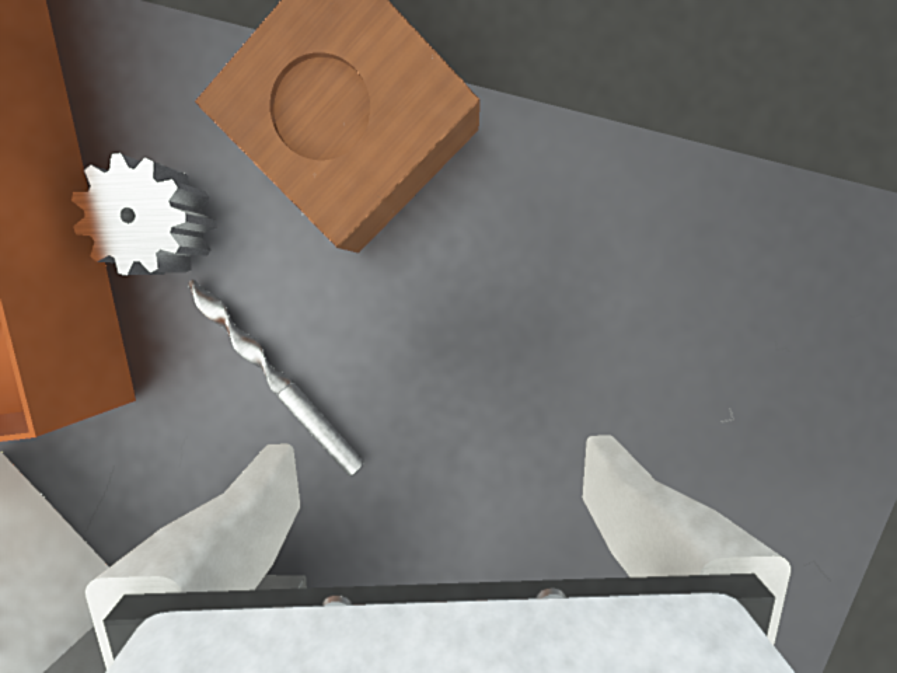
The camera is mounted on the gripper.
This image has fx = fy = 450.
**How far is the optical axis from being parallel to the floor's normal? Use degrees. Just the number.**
8

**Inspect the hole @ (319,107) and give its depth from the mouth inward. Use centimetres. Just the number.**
0.3

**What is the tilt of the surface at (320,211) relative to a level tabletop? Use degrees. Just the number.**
0

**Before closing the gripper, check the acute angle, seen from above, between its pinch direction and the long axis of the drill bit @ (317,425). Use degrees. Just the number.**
51

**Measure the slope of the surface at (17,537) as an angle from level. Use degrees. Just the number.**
90

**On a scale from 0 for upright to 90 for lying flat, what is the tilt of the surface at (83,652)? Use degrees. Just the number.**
0

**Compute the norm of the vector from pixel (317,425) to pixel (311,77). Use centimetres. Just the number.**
13.4

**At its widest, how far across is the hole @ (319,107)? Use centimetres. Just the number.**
3.5

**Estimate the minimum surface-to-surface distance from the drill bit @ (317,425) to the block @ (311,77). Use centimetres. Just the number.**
5.7

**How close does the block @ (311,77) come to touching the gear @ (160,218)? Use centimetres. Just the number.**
2.9

